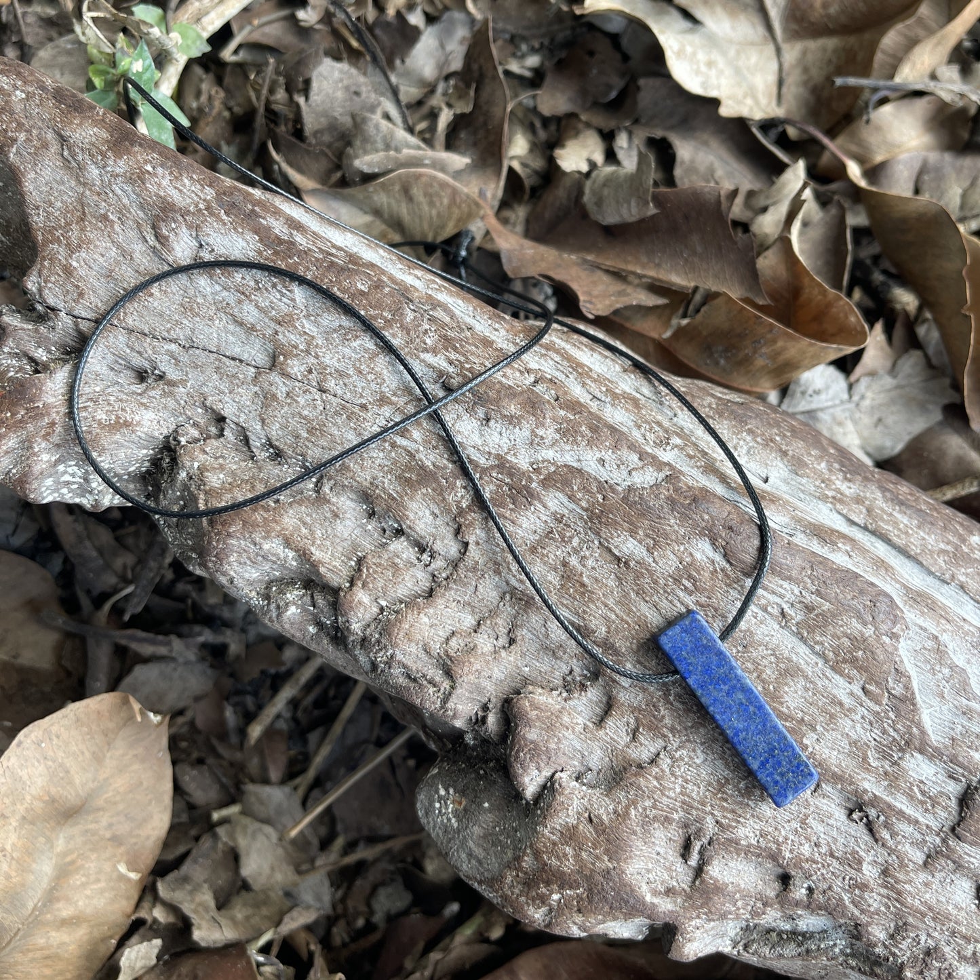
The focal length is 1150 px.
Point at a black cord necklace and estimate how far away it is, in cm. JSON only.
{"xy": [675, 642], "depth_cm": 22.9}
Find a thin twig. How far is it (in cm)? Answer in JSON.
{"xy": [347, 784], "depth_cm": 28.9}
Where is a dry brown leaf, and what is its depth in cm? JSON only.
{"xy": [656, 239], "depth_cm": 28.4}
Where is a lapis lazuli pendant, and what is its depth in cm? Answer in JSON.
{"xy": [737, 709], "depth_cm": 22.6}
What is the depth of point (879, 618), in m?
0.234
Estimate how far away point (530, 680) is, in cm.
23.1
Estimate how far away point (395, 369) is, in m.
0.242
